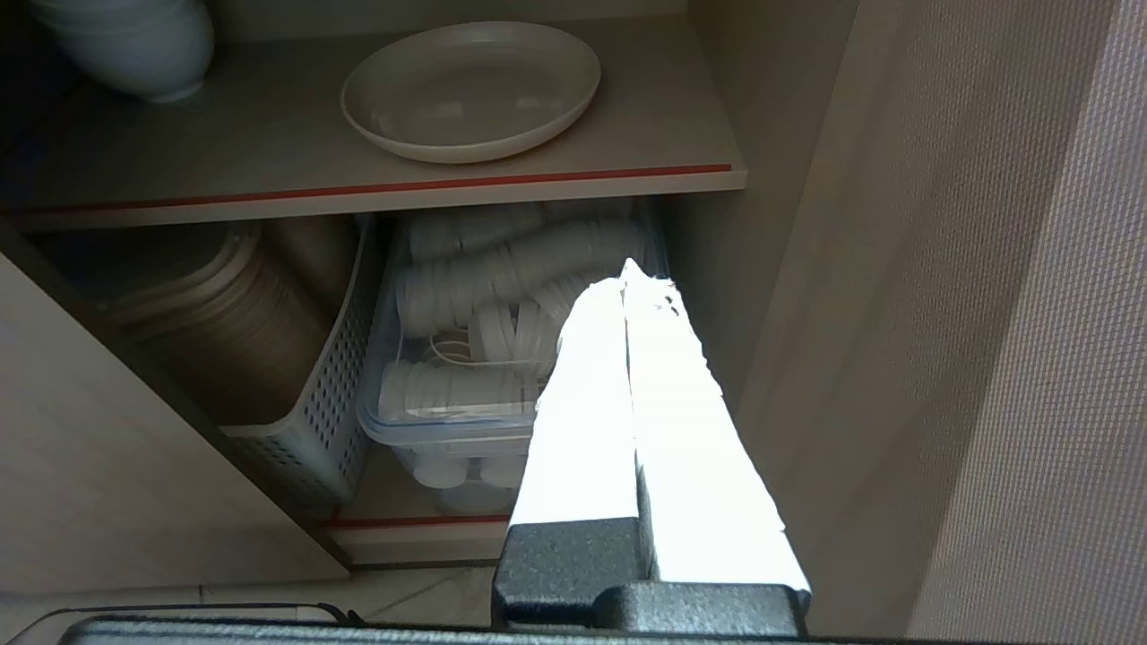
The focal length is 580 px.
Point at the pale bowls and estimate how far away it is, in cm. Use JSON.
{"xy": [125, 45], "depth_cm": 43.5}
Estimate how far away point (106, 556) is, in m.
0.585
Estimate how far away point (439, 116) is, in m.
0.457
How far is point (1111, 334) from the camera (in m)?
0.142
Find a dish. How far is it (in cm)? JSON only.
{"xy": [471, 89], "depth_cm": 49.0}
